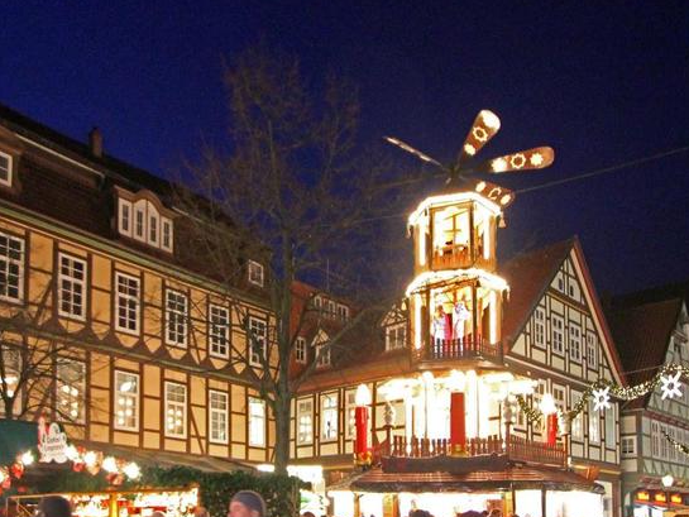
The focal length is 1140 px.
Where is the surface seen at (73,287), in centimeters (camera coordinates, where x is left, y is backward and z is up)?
(781, -3282, -84)

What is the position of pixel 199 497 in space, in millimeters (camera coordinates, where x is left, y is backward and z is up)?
(2133, -16703, -3505)

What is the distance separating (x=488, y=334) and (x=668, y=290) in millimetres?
36675

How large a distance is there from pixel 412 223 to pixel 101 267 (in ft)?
35.6

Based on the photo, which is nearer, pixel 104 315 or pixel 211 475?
pixel 211 475

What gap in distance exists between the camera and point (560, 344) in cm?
4329

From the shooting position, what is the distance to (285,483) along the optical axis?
60.9 feet

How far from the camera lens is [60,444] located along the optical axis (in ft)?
58.7

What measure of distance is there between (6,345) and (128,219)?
8.63 meters

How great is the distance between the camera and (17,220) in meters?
30.7

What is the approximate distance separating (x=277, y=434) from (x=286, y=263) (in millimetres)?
3478

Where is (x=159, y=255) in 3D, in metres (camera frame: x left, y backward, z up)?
(5.93, -36.53, 0.08)

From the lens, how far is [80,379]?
31.3m

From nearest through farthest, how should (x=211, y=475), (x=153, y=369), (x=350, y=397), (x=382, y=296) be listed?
(x=211, y=475) → (x=382, y=296) → (x=153, y=369) → (x=350, y=397)

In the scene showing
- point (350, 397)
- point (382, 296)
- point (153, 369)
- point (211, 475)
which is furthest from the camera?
point (350, 397)

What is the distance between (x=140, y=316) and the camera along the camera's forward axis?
3537 centimetres

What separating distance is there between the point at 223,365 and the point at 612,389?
43.2 feet

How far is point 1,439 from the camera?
21.0 m

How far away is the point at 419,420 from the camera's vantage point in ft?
93.4

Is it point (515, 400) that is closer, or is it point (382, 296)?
point (382, 296)

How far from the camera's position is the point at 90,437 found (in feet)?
106

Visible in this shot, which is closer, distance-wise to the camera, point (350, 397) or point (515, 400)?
point (515, 400)

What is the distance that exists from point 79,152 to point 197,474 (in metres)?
21.5
